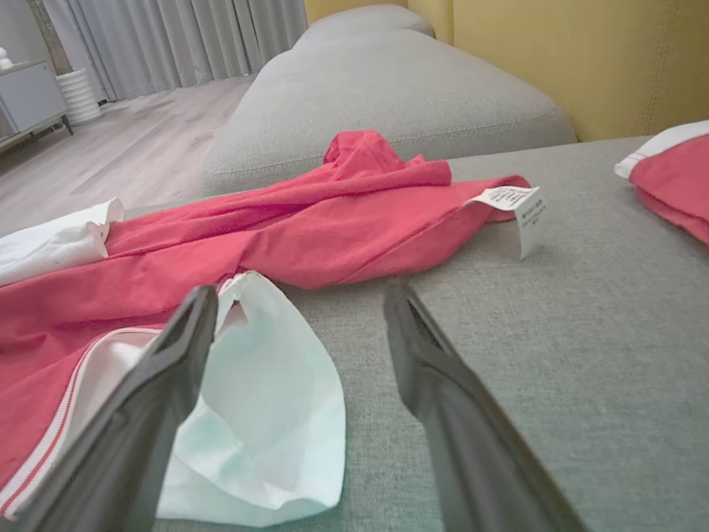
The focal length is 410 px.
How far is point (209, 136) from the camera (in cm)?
206.7
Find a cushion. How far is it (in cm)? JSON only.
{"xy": [389, 81], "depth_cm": 69.7}
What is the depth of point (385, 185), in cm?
27.1
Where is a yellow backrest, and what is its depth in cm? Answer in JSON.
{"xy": [661, 23], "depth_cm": 41.8}
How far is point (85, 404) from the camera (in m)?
0.180
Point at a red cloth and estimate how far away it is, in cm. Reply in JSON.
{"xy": [367, 218], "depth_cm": 24.5}
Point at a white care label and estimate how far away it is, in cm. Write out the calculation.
Position in the image: (516, 199)
Edge pixels: (497, 187), (542, 237)
Apparent size = √((542 - 497)² + (237 - 187)²) = 67 px
Physical size ≈ 3.9 cm
Depth = focal length × physical size / apparent size = 410 × 3.9 / 67 = 23.9 cm
